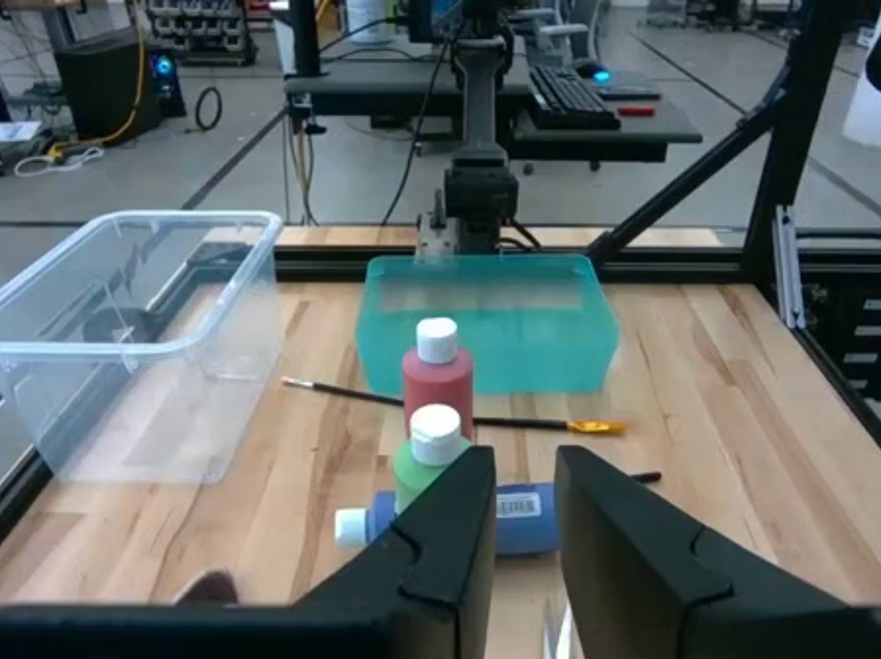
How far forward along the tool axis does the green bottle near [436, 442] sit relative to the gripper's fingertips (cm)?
20.3
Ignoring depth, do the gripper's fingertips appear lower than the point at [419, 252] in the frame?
Yes.
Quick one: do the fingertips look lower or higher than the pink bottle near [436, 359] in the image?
Lower.
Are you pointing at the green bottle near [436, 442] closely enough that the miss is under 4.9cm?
No.
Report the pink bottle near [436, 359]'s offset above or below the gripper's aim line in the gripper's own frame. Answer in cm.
down: 8.9
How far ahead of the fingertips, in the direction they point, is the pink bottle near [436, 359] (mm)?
301
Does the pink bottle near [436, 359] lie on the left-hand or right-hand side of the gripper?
left
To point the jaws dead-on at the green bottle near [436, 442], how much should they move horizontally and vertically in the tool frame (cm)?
left: 2.9, then down: 9.9
